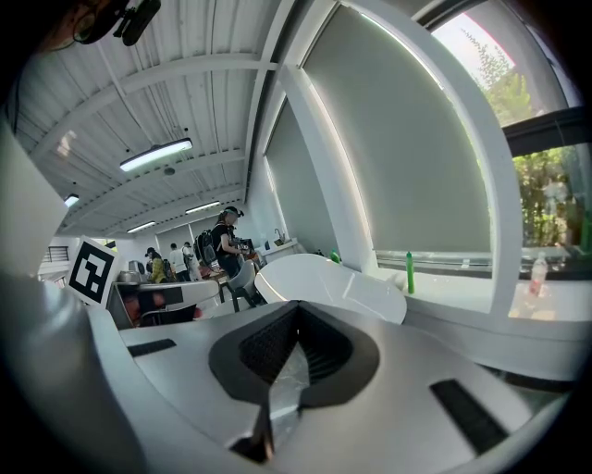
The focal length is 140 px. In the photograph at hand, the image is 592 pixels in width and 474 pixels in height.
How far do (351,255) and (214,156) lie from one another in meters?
2.866

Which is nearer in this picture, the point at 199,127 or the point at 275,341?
the point at 275,341

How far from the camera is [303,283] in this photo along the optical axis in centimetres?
136.5

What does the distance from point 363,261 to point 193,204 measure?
4.635 m

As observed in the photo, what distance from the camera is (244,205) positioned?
14.131ft

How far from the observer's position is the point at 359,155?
0.839 meters

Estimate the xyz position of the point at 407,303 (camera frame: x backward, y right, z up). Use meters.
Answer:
(-0.609, 0.609, -0.379)

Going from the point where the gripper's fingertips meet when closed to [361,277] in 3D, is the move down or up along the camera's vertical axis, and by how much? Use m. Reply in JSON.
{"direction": "down", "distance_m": 0.225}

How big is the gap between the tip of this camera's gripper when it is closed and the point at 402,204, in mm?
887

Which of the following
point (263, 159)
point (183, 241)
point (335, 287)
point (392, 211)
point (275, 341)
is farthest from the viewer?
point (183, 241)

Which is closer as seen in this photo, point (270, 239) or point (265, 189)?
point (270, 239)

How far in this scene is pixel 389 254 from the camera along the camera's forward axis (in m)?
1.005

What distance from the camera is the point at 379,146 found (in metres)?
0.691

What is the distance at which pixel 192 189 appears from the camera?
313.3cm

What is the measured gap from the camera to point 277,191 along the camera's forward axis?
2331mm

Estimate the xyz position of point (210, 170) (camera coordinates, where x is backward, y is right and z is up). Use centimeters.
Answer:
(-272.4, -197.9, 145.9)

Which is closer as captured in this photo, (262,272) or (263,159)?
(262,272)

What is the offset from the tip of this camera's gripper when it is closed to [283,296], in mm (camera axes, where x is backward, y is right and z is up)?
(-1175, -126, -546)

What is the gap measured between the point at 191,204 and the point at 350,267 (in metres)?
4.547

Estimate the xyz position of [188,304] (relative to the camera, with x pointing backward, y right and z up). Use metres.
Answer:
(-0.127, -0.125, -0.080)

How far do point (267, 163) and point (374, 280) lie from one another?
2.459 metres

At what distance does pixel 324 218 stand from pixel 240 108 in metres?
1.930

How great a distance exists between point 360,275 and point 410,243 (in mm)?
373

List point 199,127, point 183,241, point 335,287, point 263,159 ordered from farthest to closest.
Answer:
point 183,241, point 263,159, point 199,127, point 335,287

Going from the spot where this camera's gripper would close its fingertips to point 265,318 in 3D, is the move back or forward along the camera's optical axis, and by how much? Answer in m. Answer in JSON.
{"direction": "back", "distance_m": 0.030}

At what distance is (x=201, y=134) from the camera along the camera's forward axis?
164.1 centimetres

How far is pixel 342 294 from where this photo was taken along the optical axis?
105.7 cm
